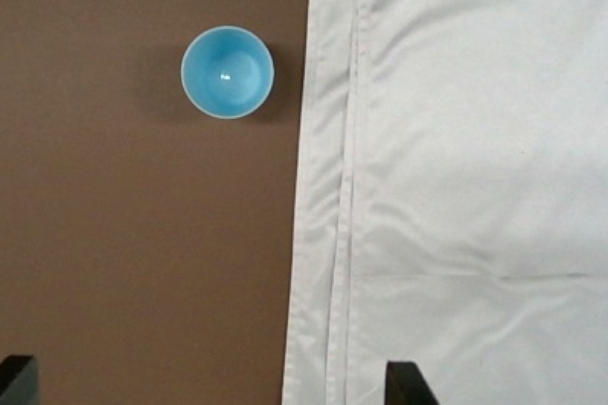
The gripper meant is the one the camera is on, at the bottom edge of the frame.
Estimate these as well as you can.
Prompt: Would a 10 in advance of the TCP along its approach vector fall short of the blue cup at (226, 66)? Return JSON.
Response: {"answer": true}

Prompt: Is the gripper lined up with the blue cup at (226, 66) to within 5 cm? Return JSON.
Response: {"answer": false}

